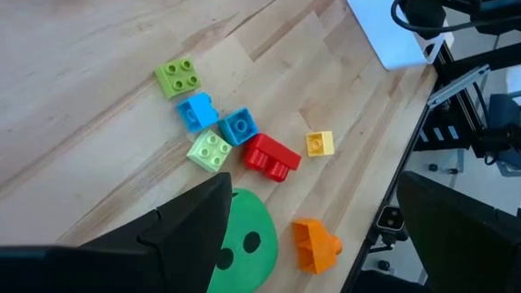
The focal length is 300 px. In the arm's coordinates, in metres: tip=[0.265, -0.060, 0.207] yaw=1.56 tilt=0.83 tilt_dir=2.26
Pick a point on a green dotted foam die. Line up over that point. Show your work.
Green dotted foam die: at (244, 243)
Going straight down, the gripper lands at: (151, 179)
Offset right in the picture ~ 0.056 m
Offset up in the picture ~ -0.052 m
Picture right, in the arm's axes = (cos(yaw), sin(yaw)) = (cos(1.56), sin(1.56)) = (0.011, 1.000)
Picture up, in the arm's axes = (-sin(yaw), cos(yaw)) = (-1.000, 0.011)
Move = offset right * picture right + offset up * picture up = 0.056 * (0.011, 1.000) + (-0.052) * (-1.000, 0.011) = (0.053, 0.055) m
Target = tip + move = (0.265, -0.060) + (0.053, 0.055) = (0.318, -0.005) m
Length of the move = sqrt(0.053**2 + 0.055**2) = 0.076 m
Lined up already (within 0.02 m)? 0.076 >= 0.02, so no
